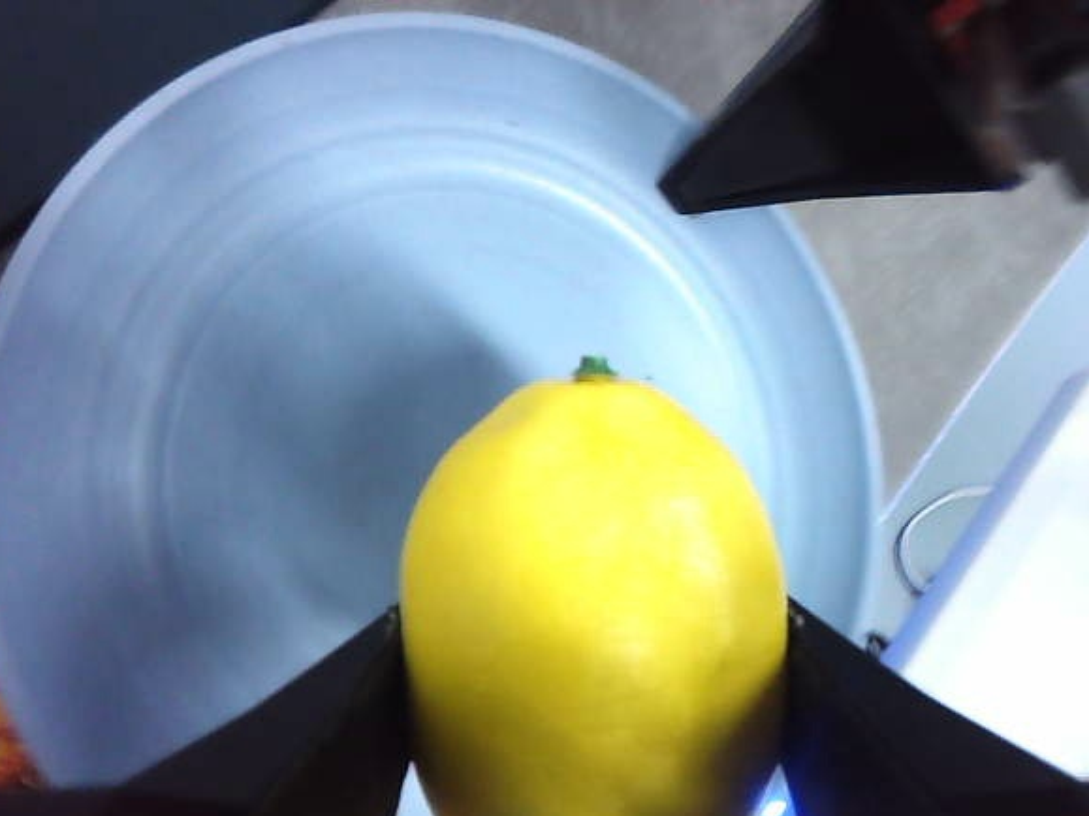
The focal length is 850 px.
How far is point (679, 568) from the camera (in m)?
0.10
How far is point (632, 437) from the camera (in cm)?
11.0
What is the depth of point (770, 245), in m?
0.25
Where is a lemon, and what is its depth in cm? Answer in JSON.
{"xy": [595, 632], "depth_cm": 9.9}
